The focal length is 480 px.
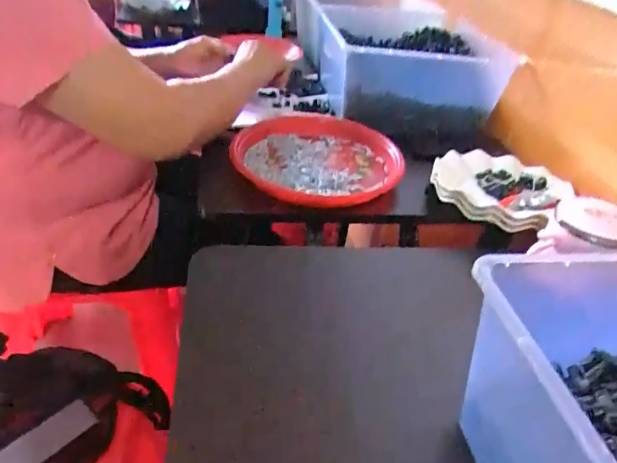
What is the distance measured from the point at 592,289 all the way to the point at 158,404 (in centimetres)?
59.8

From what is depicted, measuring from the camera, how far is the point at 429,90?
0.837 m

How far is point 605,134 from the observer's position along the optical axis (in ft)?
3.012

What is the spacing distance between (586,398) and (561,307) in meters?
0.067

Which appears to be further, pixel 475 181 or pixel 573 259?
pixel 475 181

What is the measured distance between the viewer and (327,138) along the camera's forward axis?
793 millimetres

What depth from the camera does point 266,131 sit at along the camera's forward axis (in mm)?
789

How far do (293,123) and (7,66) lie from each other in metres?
0.396

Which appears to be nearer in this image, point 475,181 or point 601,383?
point 601,383

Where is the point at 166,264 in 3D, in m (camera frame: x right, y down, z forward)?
(-0.244, 0.056, 0.831)

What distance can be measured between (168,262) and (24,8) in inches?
17.99

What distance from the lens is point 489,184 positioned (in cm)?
68.4

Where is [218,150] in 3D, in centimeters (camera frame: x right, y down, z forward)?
(-13.1, -11.8, 70.4)

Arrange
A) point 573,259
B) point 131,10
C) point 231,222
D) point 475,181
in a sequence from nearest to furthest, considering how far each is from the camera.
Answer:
point 573,259 < point 475,181 < point 231,222 < point 131,10

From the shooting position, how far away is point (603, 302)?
0.366 metres

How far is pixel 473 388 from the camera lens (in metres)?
0.353

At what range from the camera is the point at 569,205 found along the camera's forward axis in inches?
20.41

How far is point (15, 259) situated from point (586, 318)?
0.765 metres

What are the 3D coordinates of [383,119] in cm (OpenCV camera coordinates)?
(14.4, -21.5, 92.6)

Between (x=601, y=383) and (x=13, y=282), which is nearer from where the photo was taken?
(x=601, y=383)

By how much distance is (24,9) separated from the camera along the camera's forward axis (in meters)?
0.460

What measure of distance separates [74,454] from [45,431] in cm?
5.0

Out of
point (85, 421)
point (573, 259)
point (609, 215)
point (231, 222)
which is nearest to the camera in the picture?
point (573, 259)
